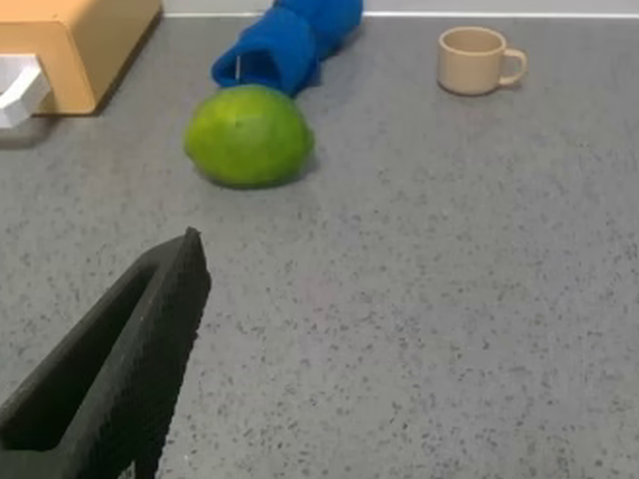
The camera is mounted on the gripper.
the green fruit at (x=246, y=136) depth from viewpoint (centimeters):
40
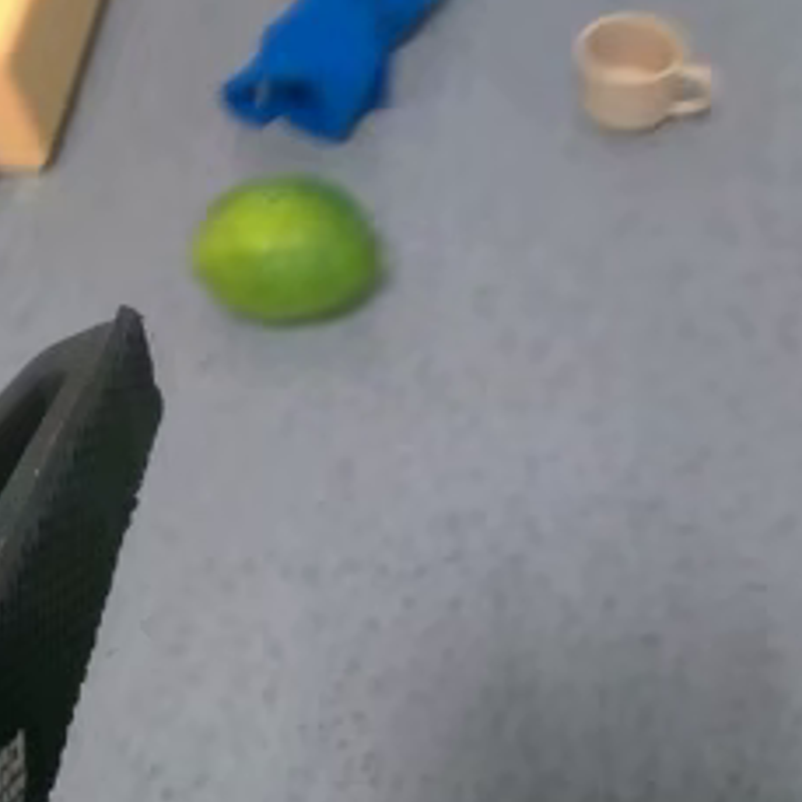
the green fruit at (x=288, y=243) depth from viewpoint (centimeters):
50
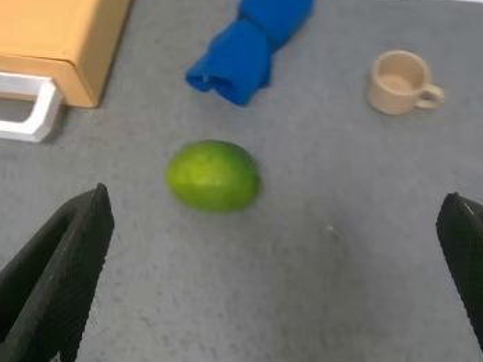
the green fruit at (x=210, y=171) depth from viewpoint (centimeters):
39
